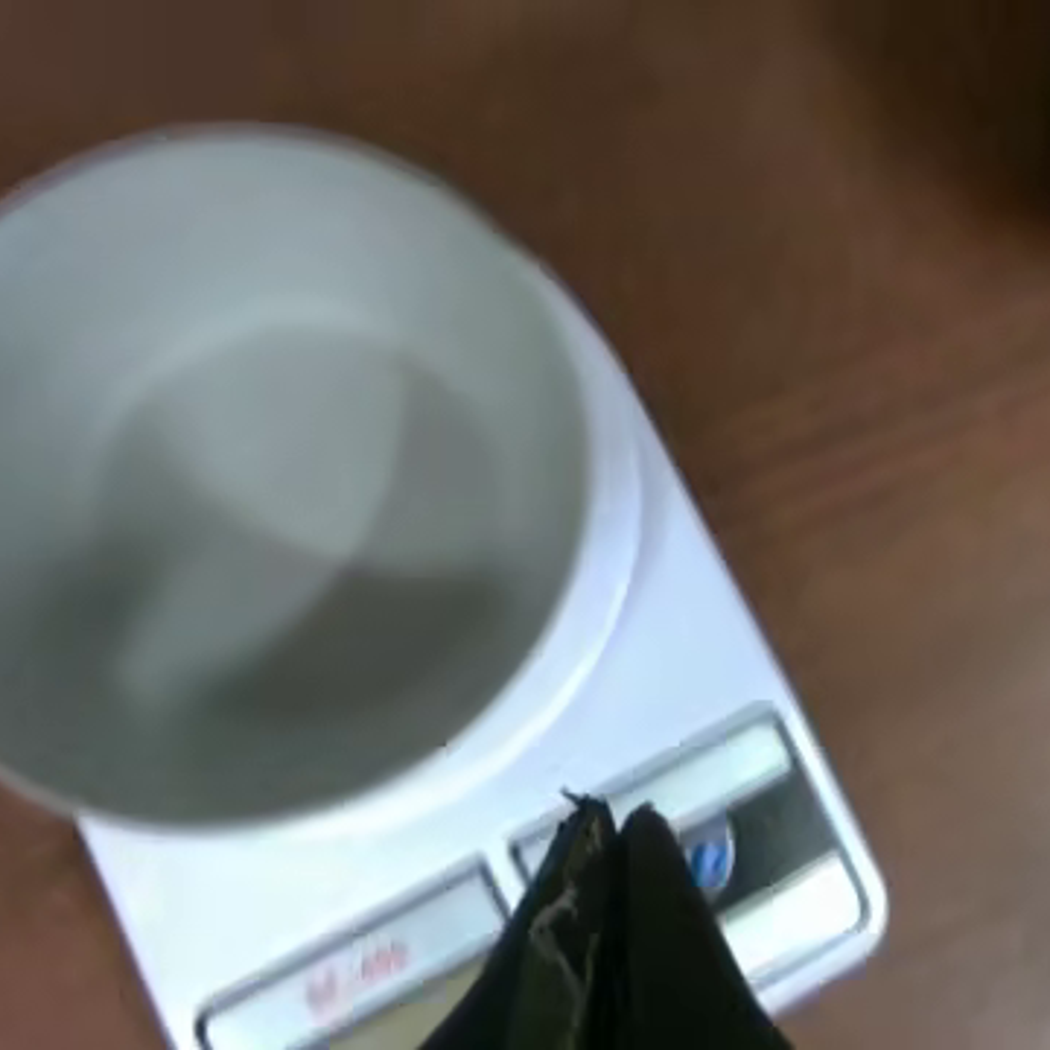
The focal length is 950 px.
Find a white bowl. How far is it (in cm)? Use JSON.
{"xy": [240, 500], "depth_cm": 20.0}
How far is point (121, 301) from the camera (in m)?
0.18
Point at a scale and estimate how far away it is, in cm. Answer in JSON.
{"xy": [313, 931], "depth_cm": 20.4}
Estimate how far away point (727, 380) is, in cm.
26.0
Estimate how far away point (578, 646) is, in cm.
21.3
